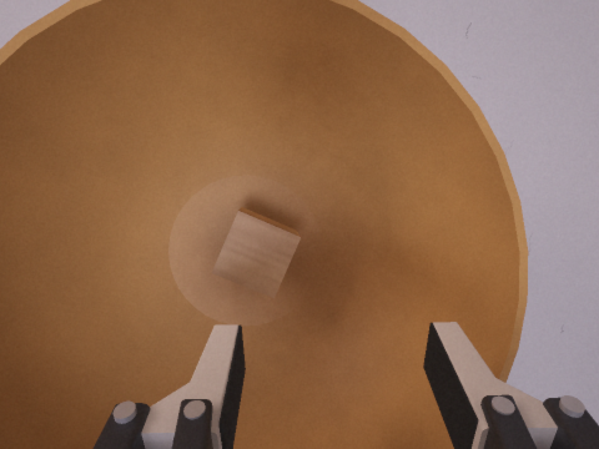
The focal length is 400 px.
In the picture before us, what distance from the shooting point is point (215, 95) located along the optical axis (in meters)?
0.17

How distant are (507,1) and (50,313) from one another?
261mm

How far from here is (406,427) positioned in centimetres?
15.9

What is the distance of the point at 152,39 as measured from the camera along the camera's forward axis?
0.14 m

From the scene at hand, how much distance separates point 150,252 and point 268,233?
6.5cm

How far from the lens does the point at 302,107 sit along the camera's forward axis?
176 millimetres

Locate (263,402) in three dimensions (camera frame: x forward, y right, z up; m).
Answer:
(0.191, -0.017, -0.085)

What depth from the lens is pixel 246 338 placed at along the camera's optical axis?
0.21 m

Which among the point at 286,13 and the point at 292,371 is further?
the point at 292,371

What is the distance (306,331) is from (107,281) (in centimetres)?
9.8

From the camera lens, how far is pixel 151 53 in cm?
14.5

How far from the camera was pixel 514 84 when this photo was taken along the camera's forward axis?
0.21 metres

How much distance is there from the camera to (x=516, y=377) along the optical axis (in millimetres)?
228

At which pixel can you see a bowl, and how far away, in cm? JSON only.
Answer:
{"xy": [142, 198], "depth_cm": 19.0}

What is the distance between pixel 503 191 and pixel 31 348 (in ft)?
0.59

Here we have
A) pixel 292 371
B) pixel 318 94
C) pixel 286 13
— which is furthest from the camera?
pixel 292 371

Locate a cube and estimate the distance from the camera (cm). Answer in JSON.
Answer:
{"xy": [256, 252], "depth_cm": 17.4}

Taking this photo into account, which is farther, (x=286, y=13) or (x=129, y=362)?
(x=129, y=362)

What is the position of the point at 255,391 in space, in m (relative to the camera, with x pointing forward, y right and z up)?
(0.195, -0.022, -0.081)
